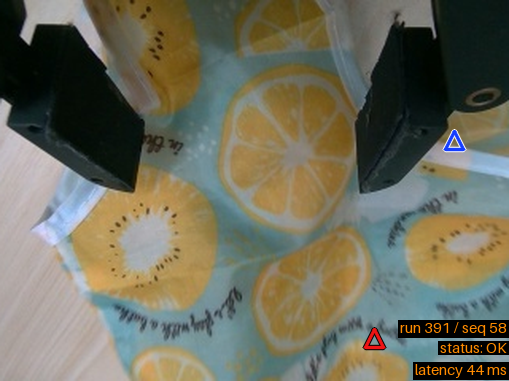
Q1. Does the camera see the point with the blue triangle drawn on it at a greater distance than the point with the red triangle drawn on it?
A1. no

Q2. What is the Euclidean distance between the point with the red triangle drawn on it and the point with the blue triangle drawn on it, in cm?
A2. 9.9 cm

